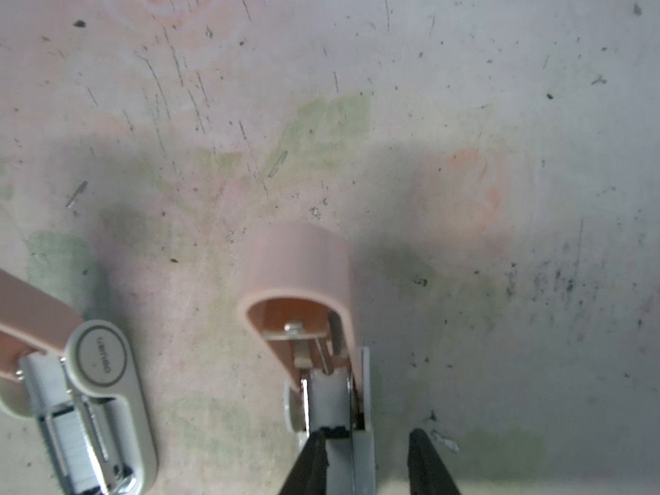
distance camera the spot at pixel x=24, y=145 That's 15.2 centimetres.
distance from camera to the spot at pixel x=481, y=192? Close to 12.1 centimetres.
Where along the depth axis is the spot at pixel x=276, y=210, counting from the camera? Roughly 13.2 centimetres.
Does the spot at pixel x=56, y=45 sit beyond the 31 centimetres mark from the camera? no
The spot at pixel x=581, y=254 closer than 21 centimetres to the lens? yes
